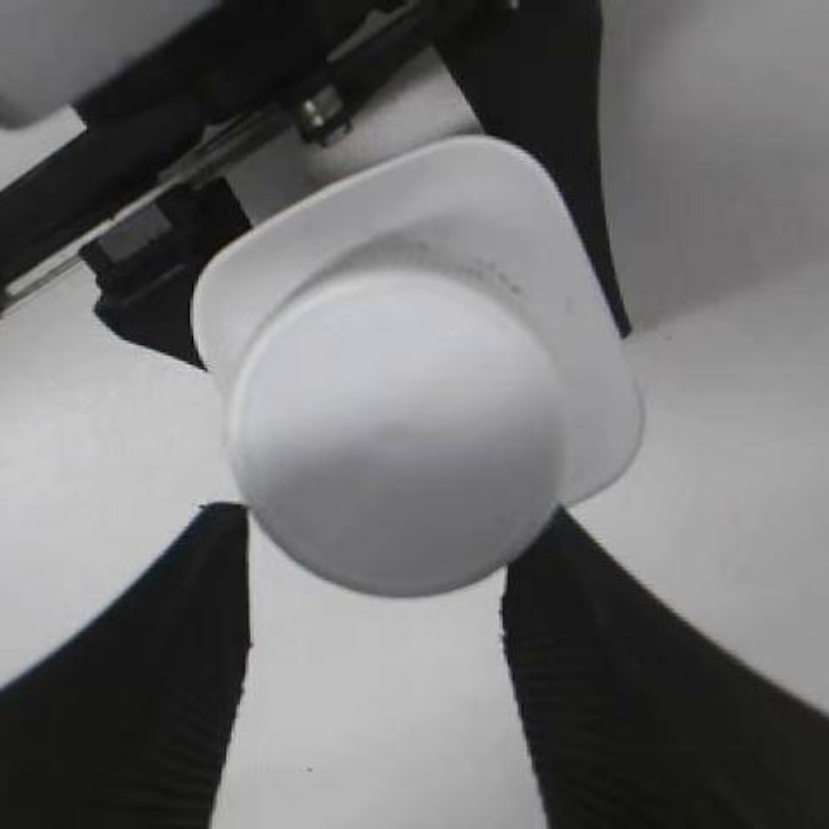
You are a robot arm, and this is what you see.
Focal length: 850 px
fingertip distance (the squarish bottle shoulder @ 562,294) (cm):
5
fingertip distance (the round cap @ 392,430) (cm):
3
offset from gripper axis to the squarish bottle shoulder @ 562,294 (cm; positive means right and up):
3, 4
